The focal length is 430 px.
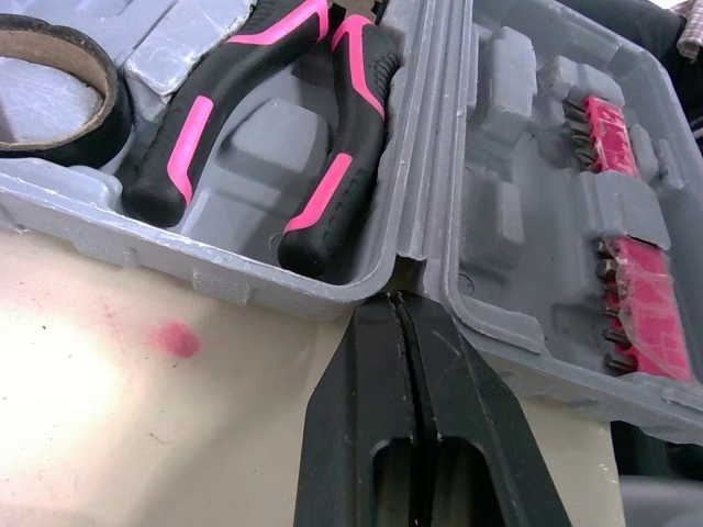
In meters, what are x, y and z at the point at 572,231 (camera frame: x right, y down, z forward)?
(0.071, -0.011, 0.140)

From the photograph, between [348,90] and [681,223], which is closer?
[348,90]

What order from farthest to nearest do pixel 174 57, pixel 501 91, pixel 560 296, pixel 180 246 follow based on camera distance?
pixel 501 91 → pixel 560 296 → pixel 174 57 → pixel 180 246

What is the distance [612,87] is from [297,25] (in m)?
0.141

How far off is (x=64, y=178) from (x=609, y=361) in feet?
0.446

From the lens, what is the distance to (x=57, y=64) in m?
0.101

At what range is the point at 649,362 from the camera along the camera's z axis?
0.368 ft

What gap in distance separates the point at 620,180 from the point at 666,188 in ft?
0.117

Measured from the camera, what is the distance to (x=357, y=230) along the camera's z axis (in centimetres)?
10.6

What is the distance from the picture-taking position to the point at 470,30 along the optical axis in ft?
0.536

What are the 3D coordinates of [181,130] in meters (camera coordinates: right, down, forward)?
(-0.039, -0.030, 0.097)

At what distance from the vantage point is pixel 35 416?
0.081 m

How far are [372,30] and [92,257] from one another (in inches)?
4.18

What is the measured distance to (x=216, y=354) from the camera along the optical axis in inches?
3.76

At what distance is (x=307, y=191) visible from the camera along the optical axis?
4.33 inches

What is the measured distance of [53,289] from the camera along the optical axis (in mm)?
91

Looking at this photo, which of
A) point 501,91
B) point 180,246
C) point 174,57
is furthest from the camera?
point 501,91

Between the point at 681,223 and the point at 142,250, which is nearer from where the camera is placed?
the point at 142,250

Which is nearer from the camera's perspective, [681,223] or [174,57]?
[174,57]

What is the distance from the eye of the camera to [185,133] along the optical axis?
9.7 cm

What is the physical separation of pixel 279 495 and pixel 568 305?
0.096 meters

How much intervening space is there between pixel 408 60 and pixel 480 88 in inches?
1.53

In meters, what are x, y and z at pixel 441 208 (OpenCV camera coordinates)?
(0.022, -0.014, 0.109)
